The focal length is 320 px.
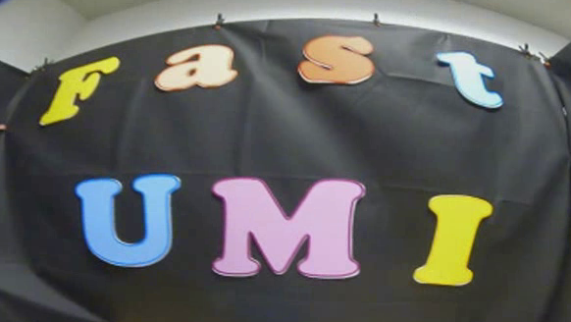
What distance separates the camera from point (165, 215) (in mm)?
759

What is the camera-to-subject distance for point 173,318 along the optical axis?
0.712m

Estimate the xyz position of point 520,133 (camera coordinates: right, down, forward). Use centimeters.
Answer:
(66.2, -14.2, 72.6)

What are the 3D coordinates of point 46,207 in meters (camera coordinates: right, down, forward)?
(-0.678, 0.094, 0.698)

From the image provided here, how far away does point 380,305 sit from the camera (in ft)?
2.234

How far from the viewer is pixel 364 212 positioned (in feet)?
2.373

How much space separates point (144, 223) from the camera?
0.756m

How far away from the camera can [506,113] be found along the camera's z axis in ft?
2.431

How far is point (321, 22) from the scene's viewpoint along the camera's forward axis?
0.835 meters

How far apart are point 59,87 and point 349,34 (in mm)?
884

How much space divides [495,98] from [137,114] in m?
1.008

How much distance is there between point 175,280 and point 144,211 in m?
0.221

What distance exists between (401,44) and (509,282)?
0.811 metres

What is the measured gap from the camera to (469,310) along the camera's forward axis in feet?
2.130

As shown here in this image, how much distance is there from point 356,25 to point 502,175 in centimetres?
62.0

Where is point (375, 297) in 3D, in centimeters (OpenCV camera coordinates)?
(22.7, 37.8, 68.6)

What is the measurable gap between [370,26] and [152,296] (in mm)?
1048

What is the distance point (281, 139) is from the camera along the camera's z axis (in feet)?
2.530
